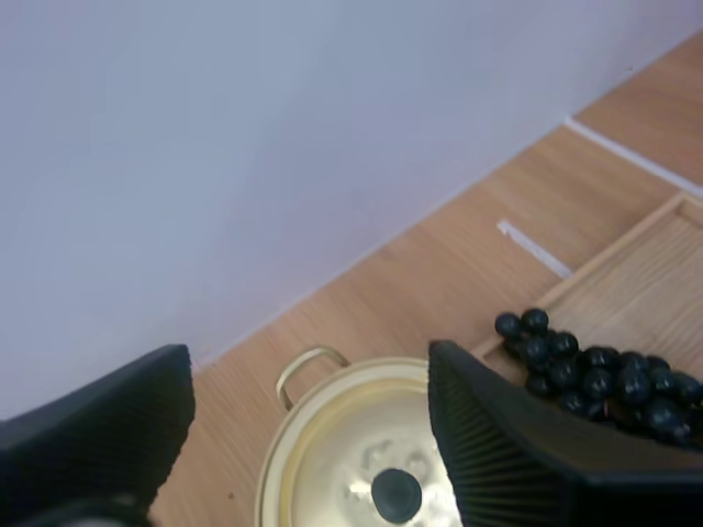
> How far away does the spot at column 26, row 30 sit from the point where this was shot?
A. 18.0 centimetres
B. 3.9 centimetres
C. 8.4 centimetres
A.
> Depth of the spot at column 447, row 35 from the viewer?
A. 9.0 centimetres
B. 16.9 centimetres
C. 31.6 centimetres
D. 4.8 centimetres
C.
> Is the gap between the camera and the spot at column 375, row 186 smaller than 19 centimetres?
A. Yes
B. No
B.
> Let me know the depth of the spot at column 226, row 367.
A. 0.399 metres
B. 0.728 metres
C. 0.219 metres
A.
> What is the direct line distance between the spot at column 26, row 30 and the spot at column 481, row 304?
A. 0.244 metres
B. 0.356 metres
B.
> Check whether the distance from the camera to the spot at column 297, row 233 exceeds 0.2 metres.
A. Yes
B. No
A.
